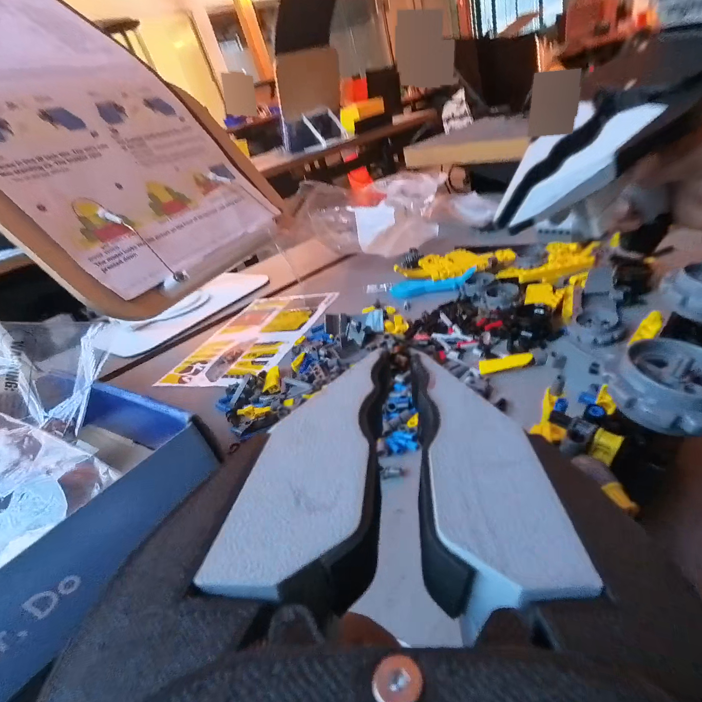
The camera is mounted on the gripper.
1. I need to know which of the sticker sheet at <250, 344> and the half-built vehicle at <597, 440> is farther from the camera.
the sticker sheet
2. Depth estimate for the tilted board at <69, 141>, please. I need it in centimeters.
48.0 centimetres
3. Is the blue box at <69, 568> or is pixel <225, 330> the farther one from the camera?
pixel <225, 330>
4. camera-to-pixel <234, 343> minus camera-to-pixel <404, 642>? I need it in centimeters.
31.7 centimetres
